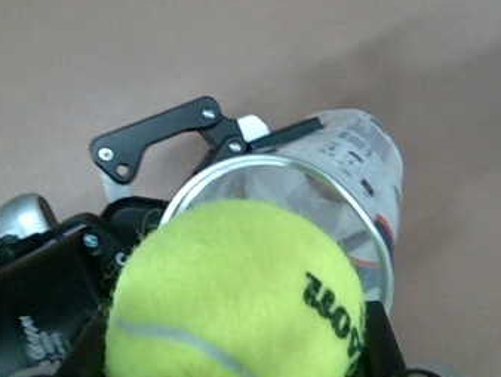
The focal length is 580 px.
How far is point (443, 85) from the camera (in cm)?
36.7
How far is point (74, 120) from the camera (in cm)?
43.6
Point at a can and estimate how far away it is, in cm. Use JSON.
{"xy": [340, 174], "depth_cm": 18.7}
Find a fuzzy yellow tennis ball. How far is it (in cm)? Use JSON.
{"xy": [234, 340], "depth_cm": 11.7}
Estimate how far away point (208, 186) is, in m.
0.193
